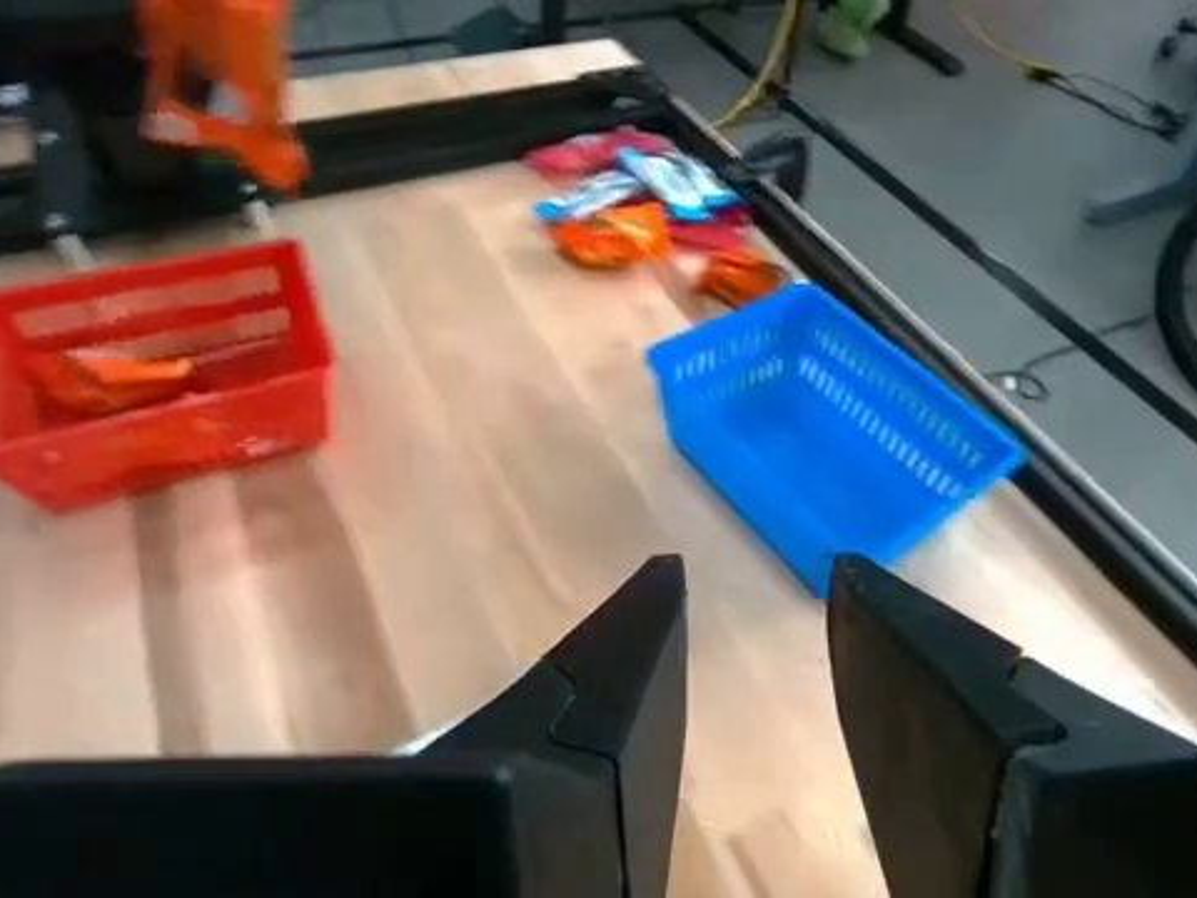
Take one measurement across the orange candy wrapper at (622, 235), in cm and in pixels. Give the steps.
Real size ≈ 7.1 cm
Edges: (562, 251), (666, 225)
Size in pixels = sqrt((666 - 562)^2 + (251 - 225)^2) = 107 px
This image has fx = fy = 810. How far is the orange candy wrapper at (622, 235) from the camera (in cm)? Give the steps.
Depth = focal length * real size / size in pixels = 810 * 7.1 / 107 = 53.7 cm
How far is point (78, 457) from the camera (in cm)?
35.3
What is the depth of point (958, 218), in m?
2.266
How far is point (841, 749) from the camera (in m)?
0.330
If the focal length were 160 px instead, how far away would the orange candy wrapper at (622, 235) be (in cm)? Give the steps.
Depth = focal length * real size / size in pixels = 160 * 7.1 / 107 = 10.6 cm
